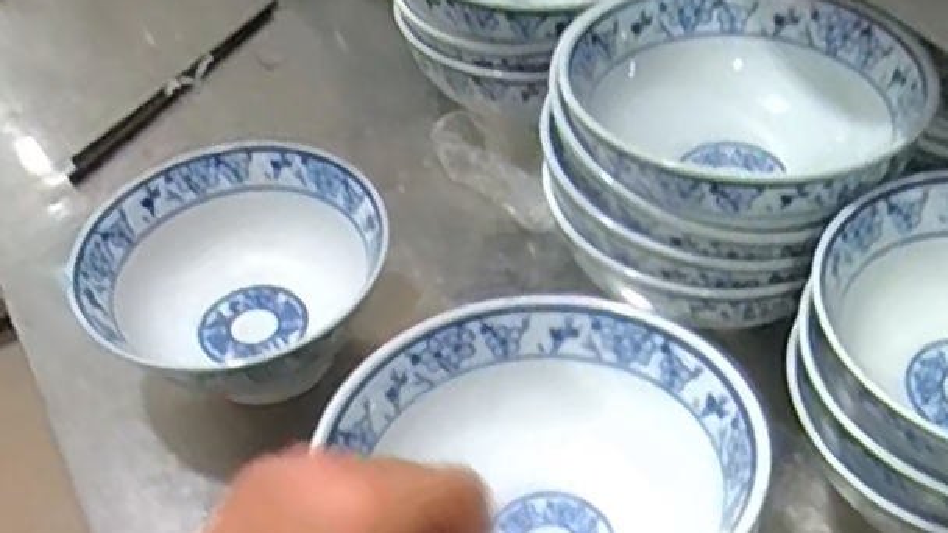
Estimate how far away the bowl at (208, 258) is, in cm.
64.6
